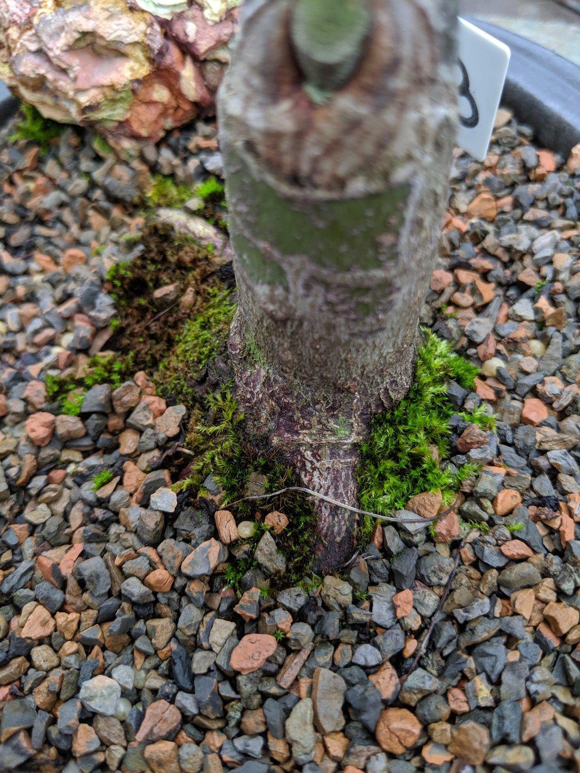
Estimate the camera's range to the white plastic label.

10.8 inches

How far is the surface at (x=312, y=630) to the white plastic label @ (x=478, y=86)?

7.6 inches

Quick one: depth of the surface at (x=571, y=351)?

12.4 inches

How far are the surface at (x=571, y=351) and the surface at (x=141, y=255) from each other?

7.3 inches

